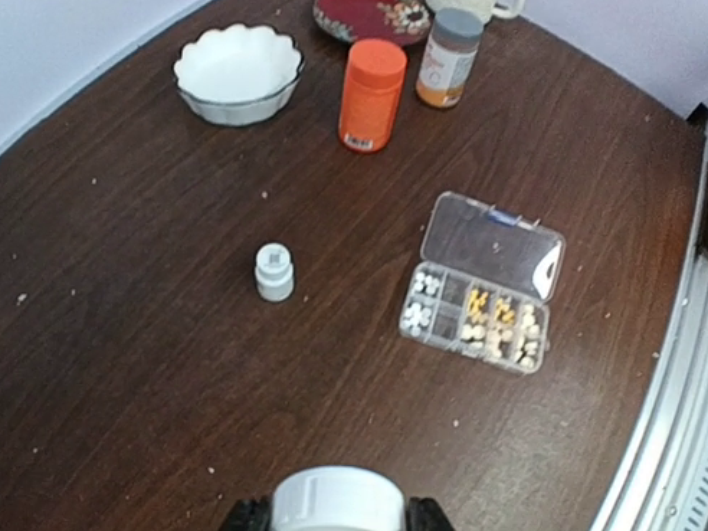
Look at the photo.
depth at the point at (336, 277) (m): 0.419
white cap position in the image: (337, 510)
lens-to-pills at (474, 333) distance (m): 0.402
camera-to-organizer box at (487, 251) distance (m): 0.426
